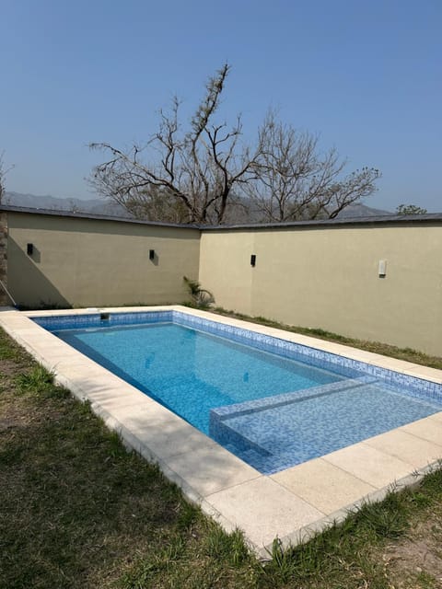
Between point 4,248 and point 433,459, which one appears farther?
point 4,248

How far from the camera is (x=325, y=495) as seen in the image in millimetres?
2486

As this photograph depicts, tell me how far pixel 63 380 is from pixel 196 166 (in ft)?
51.9

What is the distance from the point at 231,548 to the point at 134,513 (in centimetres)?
61

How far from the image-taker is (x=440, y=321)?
6695 mm

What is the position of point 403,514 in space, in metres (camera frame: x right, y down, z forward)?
(1.10, 1.32, 2.39)

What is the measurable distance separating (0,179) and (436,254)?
17.4m

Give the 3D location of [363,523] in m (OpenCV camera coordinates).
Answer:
(0.81, 1.30, 2.26)

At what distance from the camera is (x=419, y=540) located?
2.17 meters

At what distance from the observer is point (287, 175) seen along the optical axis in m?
18.9

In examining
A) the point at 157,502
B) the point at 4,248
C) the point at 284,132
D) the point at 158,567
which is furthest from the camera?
the point at 284,132

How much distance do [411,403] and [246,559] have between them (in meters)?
3.80

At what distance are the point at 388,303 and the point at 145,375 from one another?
4.66 m

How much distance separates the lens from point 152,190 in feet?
63.3

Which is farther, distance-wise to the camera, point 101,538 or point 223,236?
point 223,236

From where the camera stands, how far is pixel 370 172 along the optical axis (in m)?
18.9

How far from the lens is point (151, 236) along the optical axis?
1128 cm

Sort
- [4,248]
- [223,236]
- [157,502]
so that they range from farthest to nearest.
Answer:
[223,236] → [4,248] → [157,502]

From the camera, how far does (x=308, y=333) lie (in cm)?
847

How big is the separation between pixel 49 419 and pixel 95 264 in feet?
24.5

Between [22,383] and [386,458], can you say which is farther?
[22,383]

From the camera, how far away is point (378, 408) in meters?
4.81

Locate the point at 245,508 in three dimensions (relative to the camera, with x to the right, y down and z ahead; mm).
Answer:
(139, 1223, 2271)
